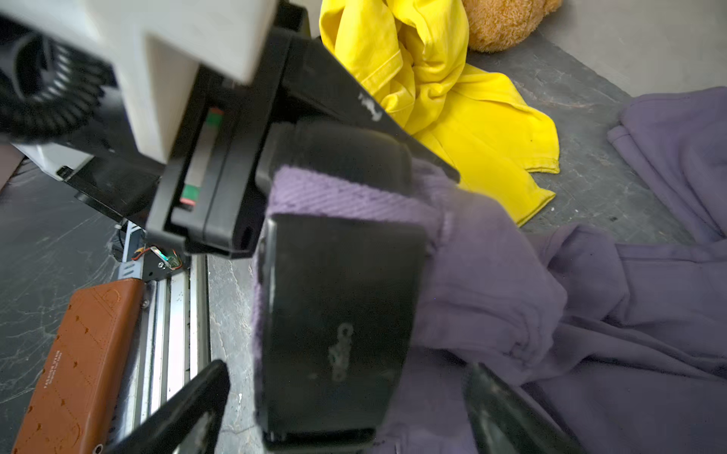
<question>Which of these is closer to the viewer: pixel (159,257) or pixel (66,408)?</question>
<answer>pixel (66,408)</answer>
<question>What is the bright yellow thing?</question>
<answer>It is a crumpled piece of cloth, possibly a garment.</answer>
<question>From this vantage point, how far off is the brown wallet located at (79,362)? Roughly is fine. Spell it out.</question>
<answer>thirty-one centimetres</answer>
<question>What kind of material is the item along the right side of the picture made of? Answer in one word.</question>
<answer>Fabric</answer>
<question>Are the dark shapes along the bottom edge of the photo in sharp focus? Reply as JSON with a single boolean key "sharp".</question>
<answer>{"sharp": false}</answer>
